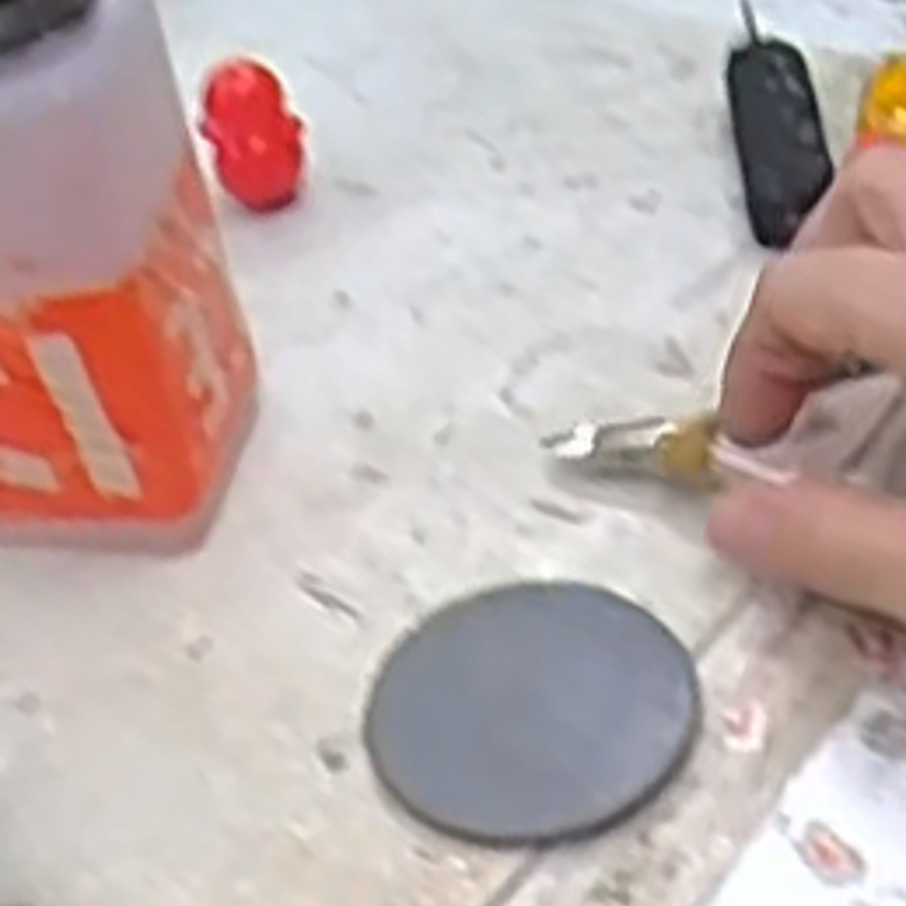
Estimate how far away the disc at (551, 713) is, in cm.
36.4
